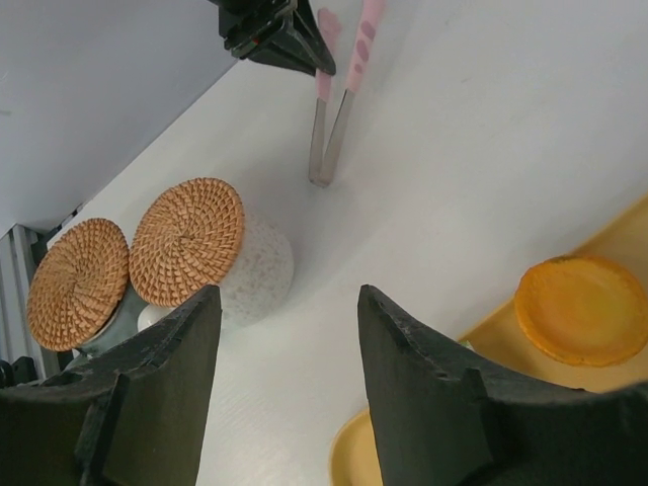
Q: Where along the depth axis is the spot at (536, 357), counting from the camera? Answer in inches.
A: 10.5
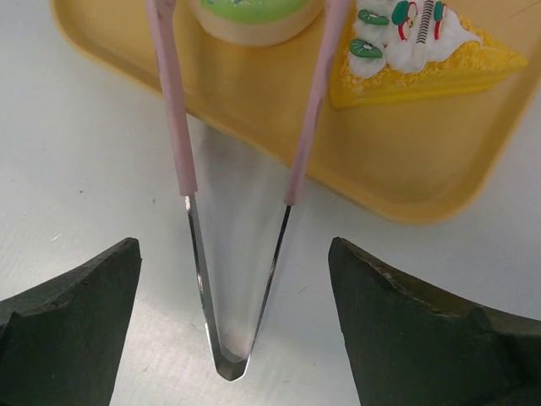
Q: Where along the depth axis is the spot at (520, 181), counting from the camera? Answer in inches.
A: 7.2
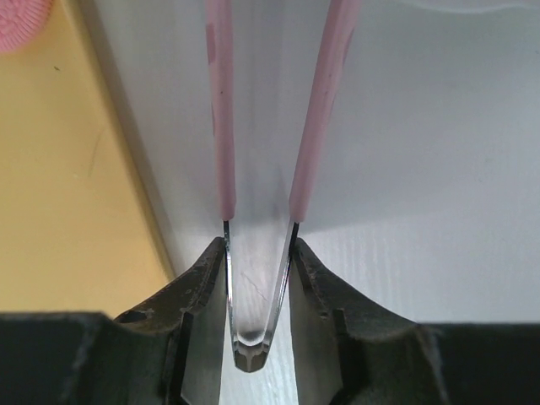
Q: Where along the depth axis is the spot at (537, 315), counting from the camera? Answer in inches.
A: 6.9
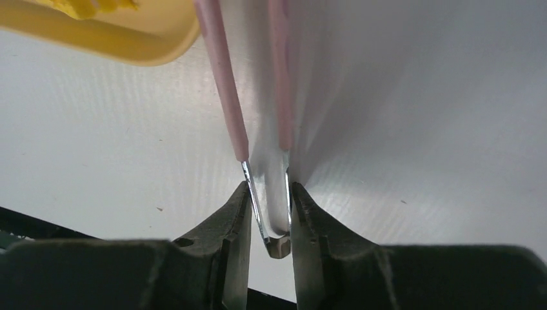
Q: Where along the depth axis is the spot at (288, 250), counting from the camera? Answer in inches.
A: 7.1
